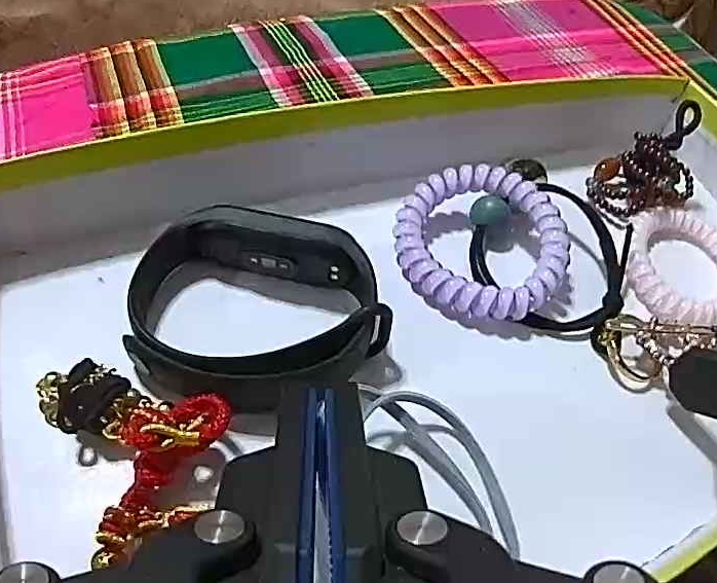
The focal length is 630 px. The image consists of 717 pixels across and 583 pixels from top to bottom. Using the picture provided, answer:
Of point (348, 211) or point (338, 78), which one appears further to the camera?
point (338, 78)

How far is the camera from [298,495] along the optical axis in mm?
91

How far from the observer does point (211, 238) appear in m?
0.167

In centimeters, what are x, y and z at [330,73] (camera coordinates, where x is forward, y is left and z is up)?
(25.1, 1.1, 9.0)

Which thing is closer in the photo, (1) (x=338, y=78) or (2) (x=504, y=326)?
(2) (x=504, y=326)

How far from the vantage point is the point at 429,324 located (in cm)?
17.5

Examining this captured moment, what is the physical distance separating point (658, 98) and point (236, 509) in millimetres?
235

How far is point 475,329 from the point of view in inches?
6.94

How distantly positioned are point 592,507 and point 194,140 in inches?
5.80

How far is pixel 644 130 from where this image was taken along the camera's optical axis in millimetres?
243

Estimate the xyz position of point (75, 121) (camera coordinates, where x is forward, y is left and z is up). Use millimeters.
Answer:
(213, 106, 62)

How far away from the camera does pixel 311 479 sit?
0.312 feet

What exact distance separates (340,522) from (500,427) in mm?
83

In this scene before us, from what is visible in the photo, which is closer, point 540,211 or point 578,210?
point 540,211

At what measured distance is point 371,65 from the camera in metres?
0.261

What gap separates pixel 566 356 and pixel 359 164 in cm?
8.7

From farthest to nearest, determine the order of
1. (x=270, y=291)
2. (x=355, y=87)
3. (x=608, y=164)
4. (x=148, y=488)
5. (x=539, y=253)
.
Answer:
(x=355, y=87) > (x=608, y=164) > (x=539, y=253) > (x=270, y=291) > (x=148, y=488)

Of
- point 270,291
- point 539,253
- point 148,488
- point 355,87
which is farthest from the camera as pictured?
point 355,87

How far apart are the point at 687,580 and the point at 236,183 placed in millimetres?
171

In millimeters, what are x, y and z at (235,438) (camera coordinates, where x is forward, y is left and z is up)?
(146, 29, -35)

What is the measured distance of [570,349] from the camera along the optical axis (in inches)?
6.95

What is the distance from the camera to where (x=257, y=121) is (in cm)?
17.8

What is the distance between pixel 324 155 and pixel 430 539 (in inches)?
5.31
